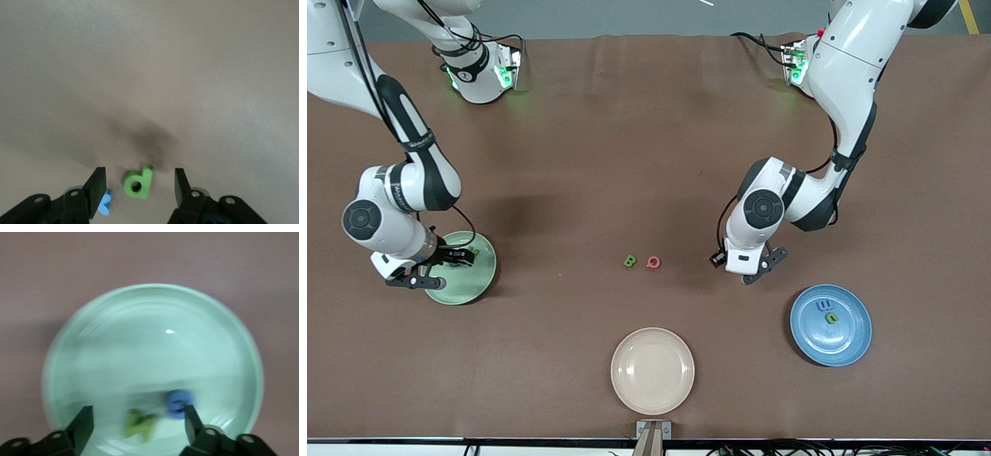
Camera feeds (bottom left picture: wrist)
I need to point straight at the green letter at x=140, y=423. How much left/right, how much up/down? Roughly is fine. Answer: 0 inches to the right and 1 inch down.
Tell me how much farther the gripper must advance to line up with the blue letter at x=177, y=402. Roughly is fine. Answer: 1 inch.
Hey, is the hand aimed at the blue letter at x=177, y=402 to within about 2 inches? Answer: Yes.
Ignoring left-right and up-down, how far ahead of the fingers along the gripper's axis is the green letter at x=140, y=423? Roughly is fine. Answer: 1 inch.
